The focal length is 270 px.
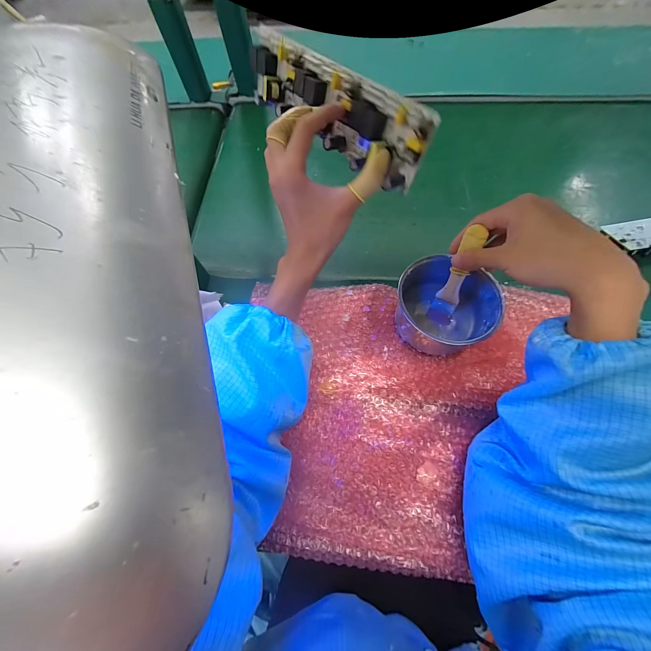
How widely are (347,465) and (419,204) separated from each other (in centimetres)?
44.2

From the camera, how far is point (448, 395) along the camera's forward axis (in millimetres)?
340

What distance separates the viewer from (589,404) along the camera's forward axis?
0.704 feet

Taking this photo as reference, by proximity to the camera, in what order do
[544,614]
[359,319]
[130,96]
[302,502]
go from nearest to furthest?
[130,96]
[544,614]
[302,502]
[359,319]

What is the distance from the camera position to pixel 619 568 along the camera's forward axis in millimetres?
201

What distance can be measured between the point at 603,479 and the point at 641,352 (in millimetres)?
105

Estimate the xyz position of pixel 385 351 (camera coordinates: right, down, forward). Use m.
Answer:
(0.079, 0.035, 0.364)

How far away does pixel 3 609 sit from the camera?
7.2cm

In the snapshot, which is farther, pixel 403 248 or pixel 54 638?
pixel 403 248

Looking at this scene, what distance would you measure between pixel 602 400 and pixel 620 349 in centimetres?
4.6

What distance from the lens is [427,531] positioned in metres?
0.292

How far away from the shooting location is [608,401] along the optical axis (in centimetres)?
20.6

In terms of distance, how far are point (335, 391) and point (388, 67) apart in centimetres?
94.2

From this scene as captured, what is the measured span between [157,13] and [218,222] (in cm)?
42.5

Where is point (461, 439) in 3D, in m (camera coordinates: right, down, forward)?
(0.160, 0.135, 0.323)

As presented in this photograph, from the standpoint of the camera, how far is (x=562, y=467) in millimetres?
216

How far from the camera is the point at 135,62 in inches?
6.33

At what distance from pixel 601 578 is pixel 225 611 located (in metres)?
0.271

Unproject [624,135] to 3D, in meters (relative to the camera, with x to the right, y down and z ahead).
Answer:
(0.637, -0.404, 0.583)

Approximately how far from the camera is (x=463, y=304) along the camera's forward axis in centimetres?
38.2

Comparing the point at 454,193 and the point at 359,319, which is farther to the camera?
the point at 454,193

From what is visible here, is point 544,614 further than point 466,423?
No

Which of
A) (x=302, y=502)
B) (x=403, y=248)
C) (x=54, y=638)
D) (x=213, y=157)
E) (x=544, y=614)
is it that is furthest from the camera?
(x=213, y=157)
